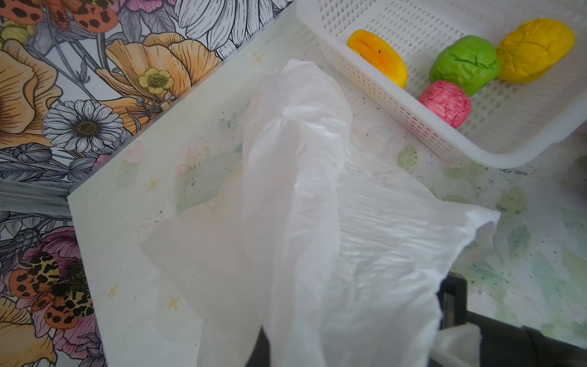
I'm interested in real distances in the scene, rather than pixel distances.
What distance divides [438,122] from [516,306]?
0.237 m

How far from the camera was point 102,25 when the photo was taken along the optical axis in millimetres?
331

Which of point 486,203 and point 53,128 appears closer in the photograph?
point 486,203

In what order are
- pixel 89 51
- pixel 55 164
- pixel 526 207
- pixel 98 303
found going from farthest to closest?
pixel 55 164 > pixel 98 303 > pixel 89 51 > pixel 526 207

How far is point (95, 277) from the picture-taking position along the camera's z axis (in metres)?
0.404

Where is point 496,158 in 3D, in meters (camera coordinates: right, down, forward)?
(0.211, -0.017, 0.206)

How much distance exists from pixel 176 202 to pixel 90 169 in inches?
11.26

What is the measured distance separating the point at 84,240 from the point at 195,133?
0.314 m

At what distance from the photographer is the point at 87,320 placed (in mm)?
415

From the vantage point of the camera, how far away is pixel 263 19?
18.68 inches

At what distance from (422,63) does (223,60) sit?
411mm

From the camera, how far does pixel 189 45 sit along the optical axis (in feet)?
1.398

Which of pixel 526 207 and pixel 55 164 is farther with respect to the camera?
pixel 55 164

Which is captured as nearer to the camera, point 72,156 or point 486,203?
point 486,203

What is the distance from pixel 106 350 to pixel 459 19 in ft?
2.657

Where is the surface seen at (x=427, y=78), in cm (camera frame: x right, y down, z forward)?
(23.6, -15.2, 34.3)

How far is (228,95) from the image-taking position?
0.440 meters

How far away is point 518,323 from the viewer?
24.9cm

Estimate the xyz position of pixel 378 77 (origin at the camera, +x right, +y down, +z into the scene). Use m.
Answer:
(0.115, -0.115, 0.257)

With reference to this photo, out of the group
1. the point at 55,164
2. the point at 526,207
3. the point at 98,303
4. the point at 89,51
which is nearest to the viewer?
the point at 526,207

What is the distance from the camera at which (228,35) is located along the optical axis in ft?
1.497

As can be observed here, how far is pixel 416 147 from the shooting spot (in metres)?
0.327

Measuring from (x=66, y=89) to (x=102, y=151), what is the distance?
0.158 m
